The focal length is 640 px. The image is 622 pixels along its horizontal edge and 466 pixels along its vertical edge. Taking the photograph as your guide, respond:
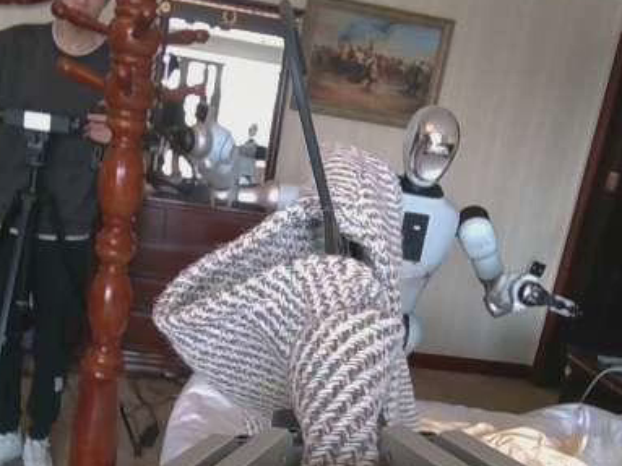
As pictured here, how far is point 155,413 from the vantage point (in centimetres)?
278.6

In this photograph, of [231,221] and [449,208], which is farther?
[231,221]

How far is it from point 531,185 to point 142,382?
245.6cm

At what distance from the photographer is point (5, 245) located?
201.8cm

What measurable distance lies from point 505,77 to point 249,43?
1.442m

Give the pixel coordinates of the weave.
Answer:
[301, 320]

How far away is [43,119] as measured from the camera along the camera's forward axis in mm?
1833

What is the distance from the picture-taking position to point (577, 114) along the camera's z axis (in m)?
3.762

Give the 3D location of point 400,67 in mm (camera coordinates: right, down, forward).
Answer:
(483, -895, 3556)

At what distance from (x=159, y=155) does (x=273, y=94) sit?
68.1cm

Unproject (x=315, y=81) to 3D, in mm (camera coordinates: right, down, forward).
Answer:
(24, -807, 3501)

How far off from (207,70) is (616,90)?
7.369 ft

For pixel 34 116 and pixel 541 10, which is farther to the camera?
pixel 541 10

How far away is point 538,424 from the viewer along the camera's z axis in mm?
1860

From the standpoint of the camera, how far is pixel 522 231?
151.46 inches

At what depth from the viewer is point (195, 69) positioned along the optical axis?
336.7cm

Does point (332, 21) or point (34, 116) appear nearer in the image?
point (34, 116)

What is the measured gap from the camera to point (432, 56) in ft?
11.708
